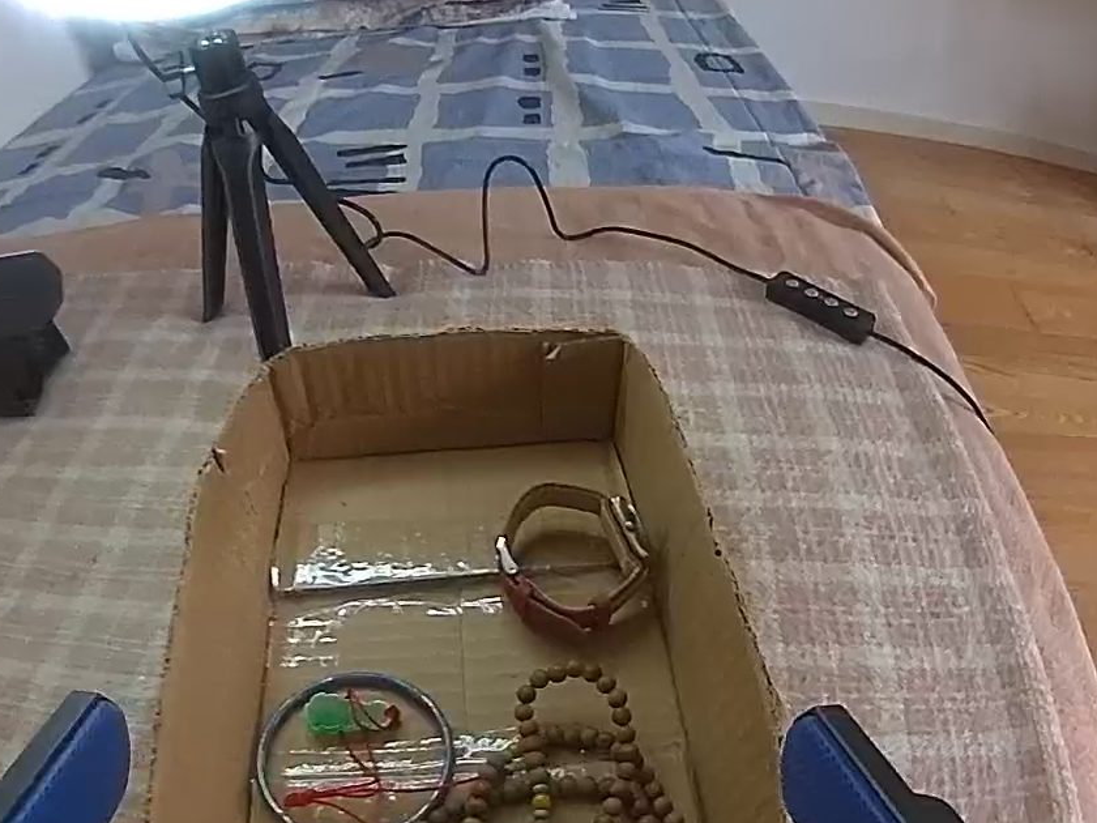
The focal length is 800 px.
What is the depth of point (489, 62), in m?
0.887
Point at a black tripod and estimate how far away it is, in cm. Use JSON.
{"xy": [242, 128], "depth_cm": 36.1}
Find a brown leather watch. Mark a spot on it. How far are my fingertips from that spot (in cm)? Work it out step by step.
Where the fingertips would meet: at (454, 688), depth ≈ 12.9 cm
Brown leather watch: at (619, 524), depth ≈ 30.4 cm
Ahead = object depth - fingertip depth = 30.4 - 12.9 = 17.5 cm
Right of the fingertips ≈ 6.5 cm
Down from the fingertips ≈ -1.4 cm
Total distance = √(ahead² + right² + down²) = √(17.5² + 6.5² + (-1.4)²) = 18.7 cm
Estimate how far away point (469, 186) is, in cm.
62.4
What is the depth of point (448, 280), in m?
0.496
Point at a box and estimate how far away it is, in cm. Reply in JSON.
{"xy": [365, 470], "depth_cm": 37.0}
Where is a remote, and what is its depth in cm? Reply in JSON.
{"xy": [793, 293], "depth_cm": 44.5}
